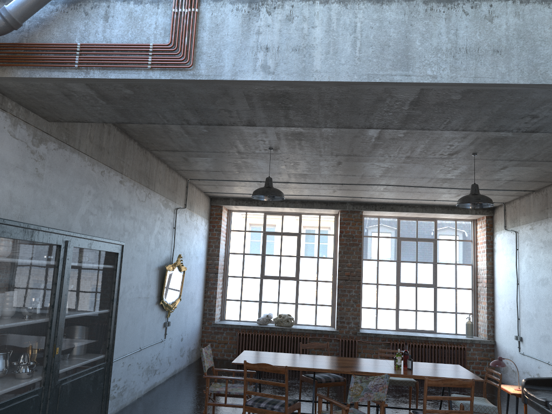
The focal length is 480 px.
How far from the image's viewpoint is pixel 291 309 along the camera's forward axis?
1221 cm

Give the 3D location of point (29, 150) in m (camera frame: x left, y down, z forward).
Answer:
(2.33, -0.54, 4.52)

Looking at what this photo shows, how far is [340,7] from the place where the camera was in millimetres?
3557

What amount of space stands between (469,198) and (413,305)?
6.00 m

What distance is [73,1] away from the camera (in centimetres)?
376

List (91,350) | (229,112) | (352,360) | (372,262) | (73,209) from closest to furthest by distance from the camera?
1. (229,112)
2. (91,350)
3. (73,209)
4. (352,360)
5. (372,262)

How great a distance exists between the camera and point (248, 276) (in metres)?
12.4

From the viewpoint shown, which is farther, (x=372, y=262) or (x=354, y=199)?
(x=372, y=262)

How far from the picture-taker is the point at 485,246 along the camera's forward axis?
37.0 feet

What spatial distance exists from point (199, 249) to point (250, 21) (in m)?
7.92

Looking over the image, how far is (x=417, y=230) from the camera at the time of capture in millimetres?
12204

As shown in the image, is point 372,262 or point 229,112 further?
point 372,262

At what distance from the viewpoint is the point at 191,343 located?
1061cm

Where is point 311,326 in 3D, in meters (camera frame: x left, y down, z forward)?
(-0.87, 2.97, 11.84)

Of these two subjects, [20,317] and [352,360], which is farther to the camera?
[352,360]

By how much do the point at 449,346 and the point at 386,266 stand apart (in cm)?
240

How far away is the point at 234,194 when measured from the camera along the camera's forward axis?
11.4 metres

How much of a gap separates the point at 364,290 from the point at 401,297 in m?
0.93

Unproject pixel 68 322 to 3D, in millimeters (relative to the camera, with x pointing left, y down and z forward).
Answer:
(1845, 1029, 4255)

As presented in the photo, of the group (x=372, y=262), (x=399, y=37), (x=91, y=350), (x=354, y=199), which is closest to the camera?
(x=399, y=37)

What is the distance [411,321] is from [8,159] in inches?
399

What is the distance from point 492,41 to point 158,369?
7445 millimetres

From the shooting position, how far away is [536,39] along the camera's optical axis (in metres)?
3.39
